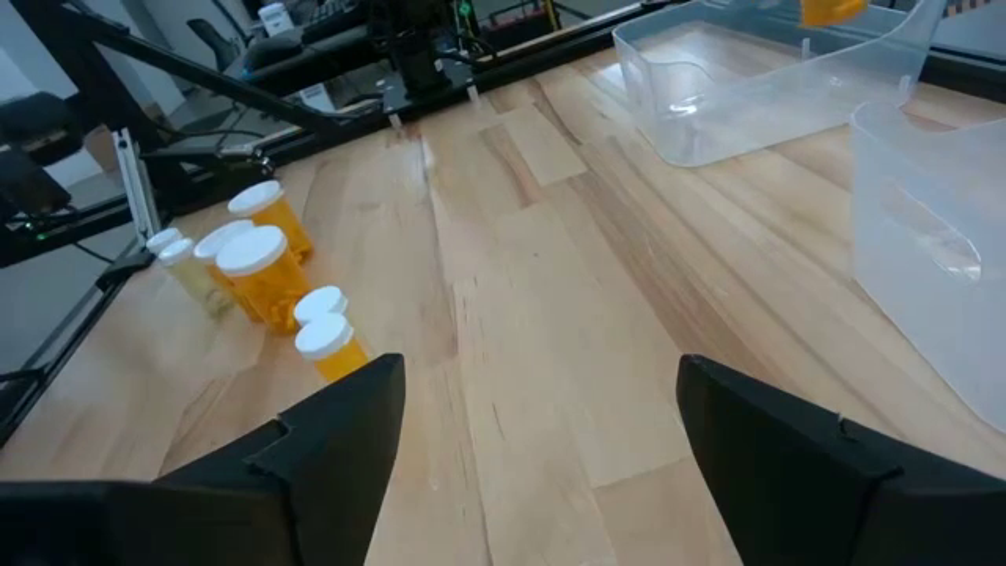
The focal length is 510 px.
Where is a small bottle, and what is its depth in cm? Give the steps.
Pixel: (326, 343)
Endpoints: (308, 359), (352, 334)
Span in pixels = √((352 - 308)² + (359 - 334)²) = 51 px
Actual span ≈ 2.3 cm
Distance = focal length · actual span / span in pixels = 510 · 2.3 / 51 = 23.0 cm
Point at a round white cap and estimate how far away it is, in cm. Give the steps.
Pixel: (263, 194)
Endpoints: (229, 211), (280, 186)
Span in pixels = √((280 - 229)² + (211 - 186)²) = 57 px
Actual span ≈ 4.3 cm
Distance = focal length · actual span / span in pixels = 510 · 4.3 / 57 = 38.5 cm
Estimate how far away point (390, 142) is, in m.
0.628
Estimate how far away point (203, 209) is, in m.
0.638
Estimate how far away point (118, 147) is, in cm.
60.6
